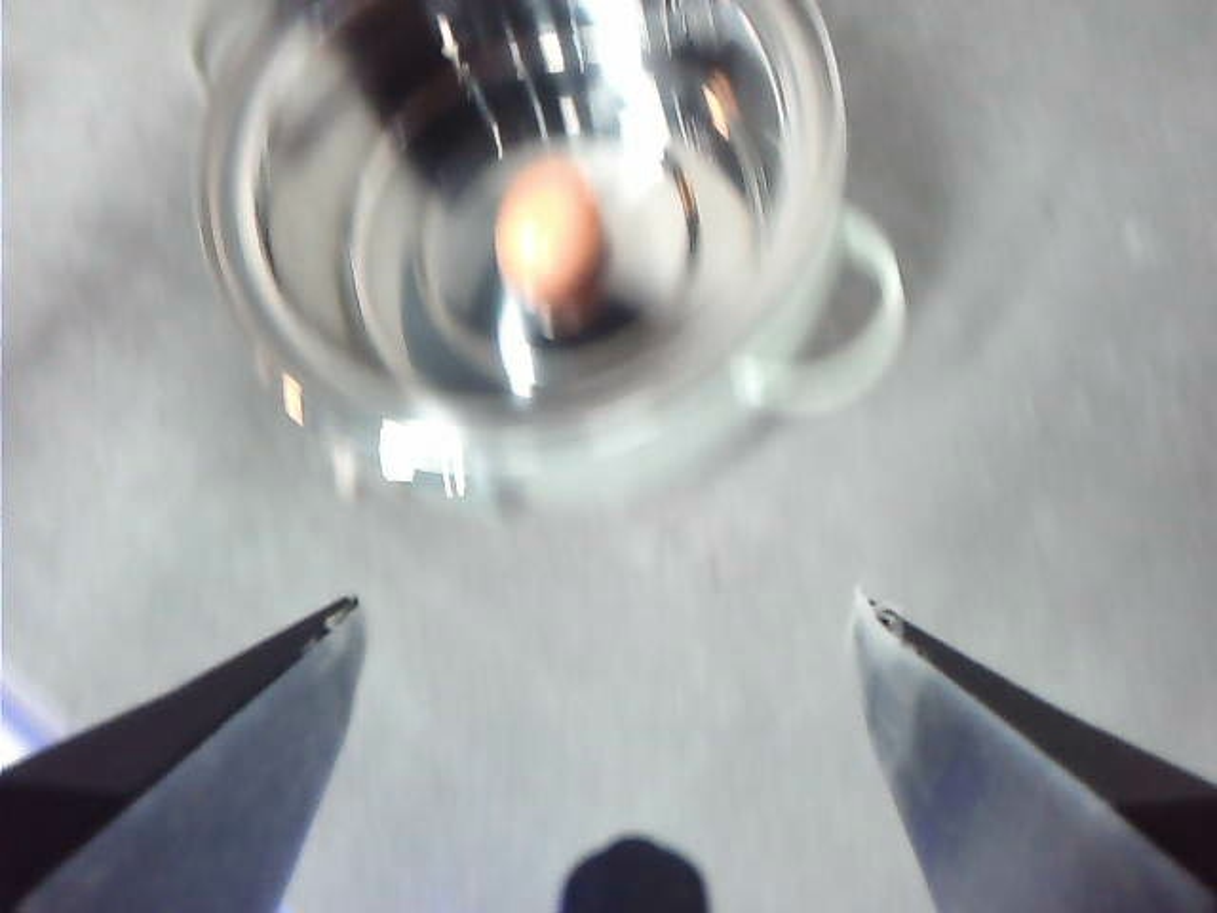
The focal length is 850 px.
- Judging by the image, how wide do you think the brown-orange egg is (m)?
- about 0.049 m
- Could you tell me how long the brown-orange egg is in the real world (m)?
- about 0.079 m
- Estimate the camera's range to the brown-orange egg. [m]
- about 0.375 m
